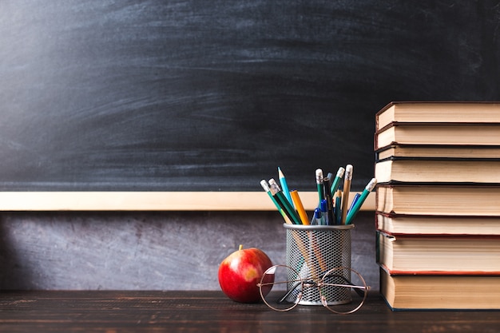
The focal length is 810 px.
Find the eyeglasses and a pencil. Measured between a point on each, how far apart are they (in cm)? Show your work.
Eyeglasses: pixel (313, 289), depth ≈ 98.2 cm
Pencil: pixel (346, 193), depth ≈ 100.2 cm
Difference across the image ≈ 12.3 cm
Depth difference = 100.2 − 98.2 = 2.0 cm
Total distance = √(difference across the image² + depth difference²) = √(12.3² + 2.0²) = 12.5 cm
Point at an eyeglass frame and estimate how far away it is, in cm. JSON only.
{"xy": [312, 285], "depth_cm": 97.8}
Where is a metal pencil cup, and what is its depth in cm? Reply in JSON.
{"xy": [319, 260], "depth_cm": 98.6}
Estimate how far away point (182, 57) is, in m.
1.114
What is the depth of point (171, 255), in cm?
111.5
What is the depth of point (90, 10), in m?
1.120
